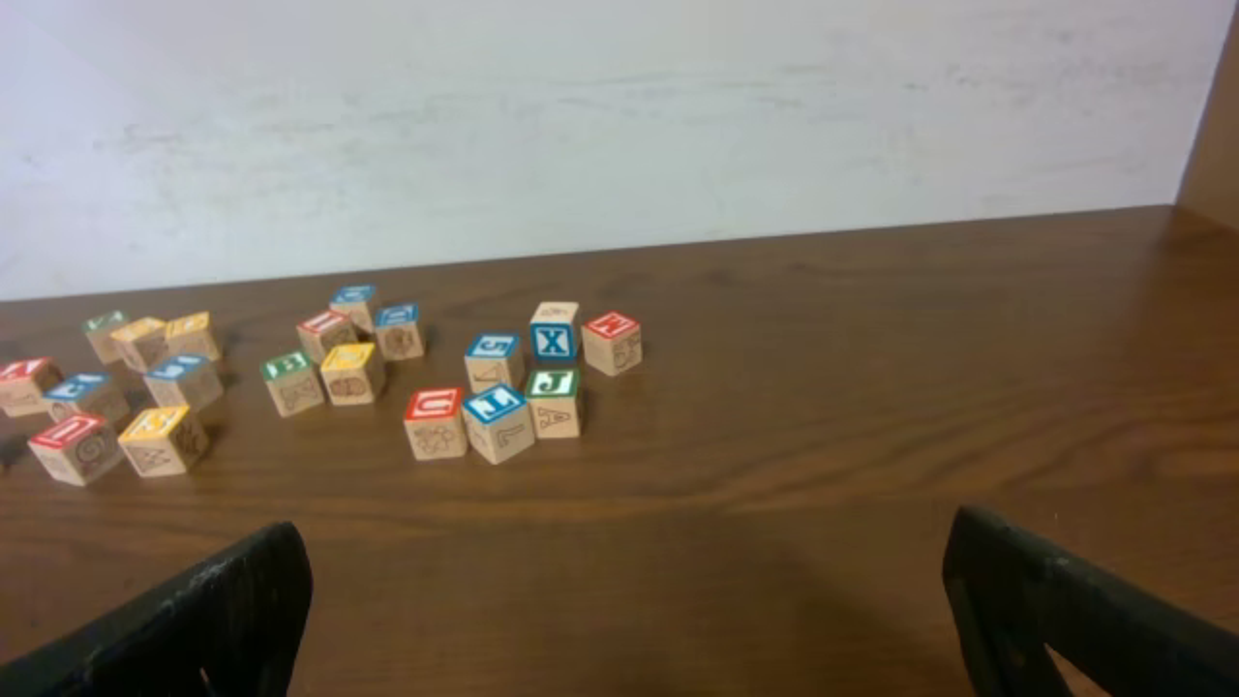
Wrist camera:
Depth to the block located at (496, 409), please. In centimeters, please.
About 35.9 cm
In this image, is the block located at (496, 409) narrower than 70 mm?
Yes
